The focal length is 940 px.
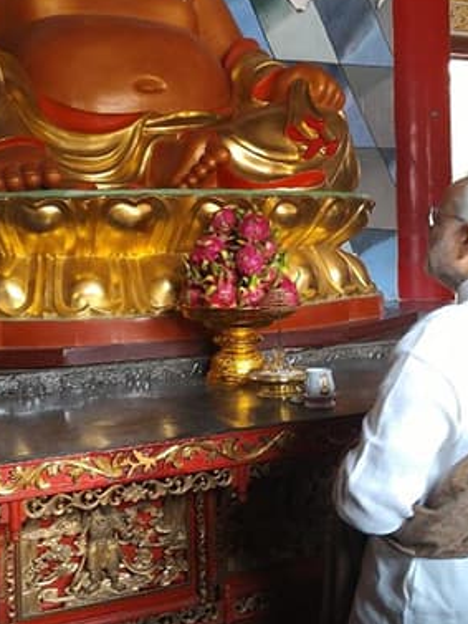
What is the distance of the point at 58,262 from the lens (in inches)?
105

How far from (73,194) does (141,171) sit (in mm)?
333

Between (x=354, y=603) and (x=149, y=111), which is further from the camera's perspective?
(x=149, y=111)

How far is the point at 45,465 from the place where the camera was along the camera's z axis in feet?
5.26

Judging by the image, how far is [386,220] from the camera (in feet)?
13.6

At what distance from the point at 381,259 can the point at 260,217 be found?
1748 mm

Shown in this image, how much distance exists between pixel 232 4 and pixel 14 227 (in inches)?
69.1

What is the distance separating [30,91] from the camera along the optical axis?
2828mm

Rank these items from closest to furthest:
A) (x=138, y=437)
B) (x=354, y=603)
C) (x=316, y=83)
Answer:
(x=354, y=603)
(x=138, y=437)
(x=316, y=83)

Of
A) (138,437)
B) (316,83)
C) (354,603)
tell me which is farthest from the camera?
(316,83)

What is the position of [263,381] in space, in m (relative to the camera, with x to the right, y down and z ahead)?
(0.07, 0.17, 2.27)

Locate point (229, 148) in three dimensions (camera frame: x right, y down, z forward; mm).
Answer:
(-15, -490, 2787)

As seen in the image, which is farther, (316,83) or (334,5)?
(334,5)

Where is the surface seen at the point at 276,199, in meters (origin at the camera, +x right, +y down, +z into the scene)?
(0.13, -0.34, 2.78)

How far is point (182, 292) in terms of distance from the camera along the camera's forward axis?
2557 mm

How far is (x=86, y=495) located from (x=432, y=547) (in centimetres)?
63

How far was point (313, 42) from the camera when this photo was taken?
4.00 meters

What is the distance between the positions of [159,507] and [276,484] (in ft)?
0.82

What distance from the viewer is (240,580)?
6.03 ft

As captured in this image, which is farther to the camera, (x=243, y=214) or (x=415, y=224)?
(x=415, y=224)

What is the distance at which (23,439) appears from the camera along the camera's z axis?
1.80 metres

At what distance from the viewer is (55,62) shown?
2924 millimetres

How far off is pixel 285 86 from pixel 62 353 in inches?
48.4
